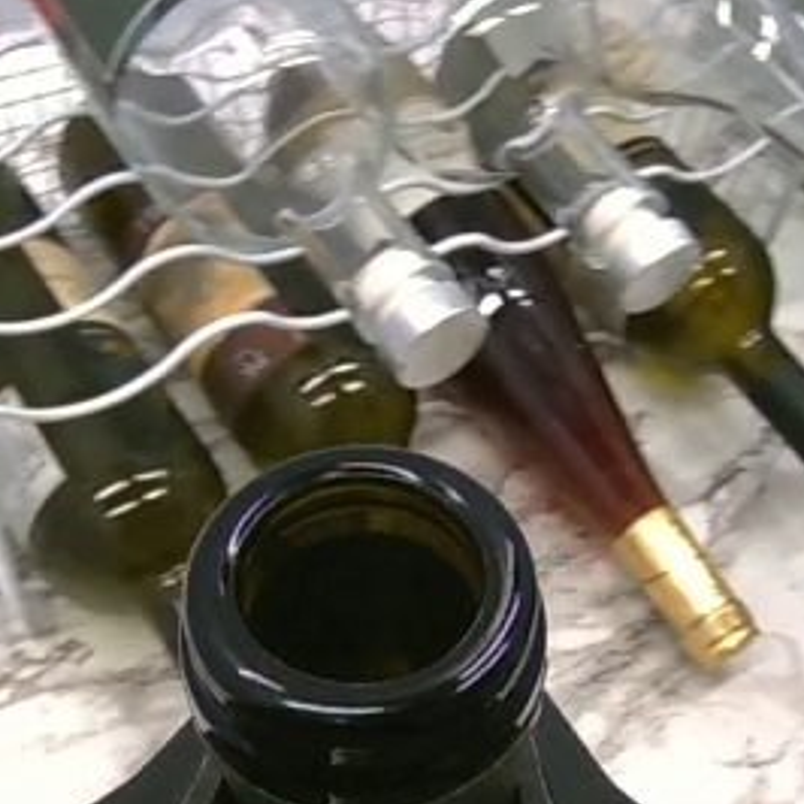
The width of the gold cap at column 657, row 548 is 0.03 m.
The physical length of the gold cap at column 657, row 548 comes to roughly 0.06 m.
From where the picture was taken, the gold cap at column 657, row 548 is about 0.47 m away.
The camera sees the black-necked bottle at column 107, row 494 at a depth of 0.40 m.
